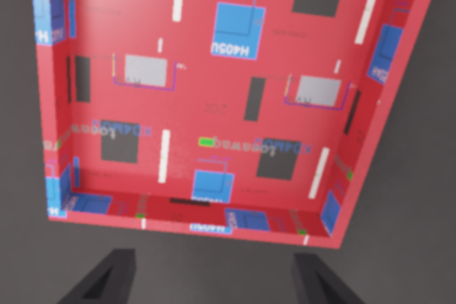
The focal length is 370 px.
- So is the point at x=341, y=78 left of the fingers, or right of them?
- Right.
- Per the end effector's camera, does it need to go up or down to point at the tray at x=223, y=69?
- Up.
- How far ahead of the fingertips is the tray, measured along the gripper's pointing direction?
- 0.144 m.
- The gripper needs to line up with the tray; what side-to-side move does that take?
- Right 0.004 m.
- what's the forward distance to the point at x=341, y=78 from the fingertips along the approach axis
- 0.148 m.
